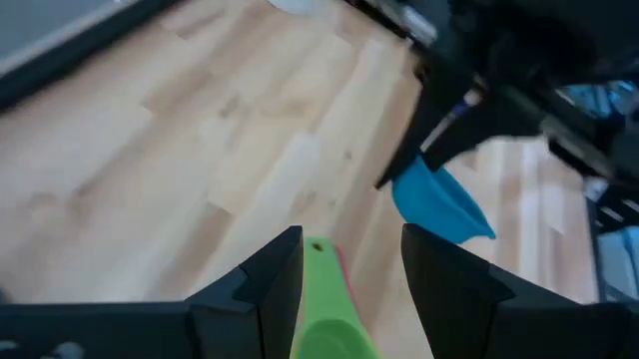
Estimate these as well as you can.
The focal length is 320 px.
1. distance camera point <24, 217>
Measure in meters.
Approximately 0.263 m
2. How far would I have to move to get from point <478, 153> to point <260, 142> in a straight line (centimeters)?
Approximately 38.7 cm
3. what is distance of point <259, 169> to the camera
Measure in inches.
Approximately 15.0 in
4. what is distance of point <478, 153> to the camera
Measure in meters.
Approximately 0.564 m
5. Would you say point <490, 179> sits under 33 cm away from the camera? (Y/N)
N
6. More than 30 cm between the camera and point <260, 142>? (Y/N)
Y
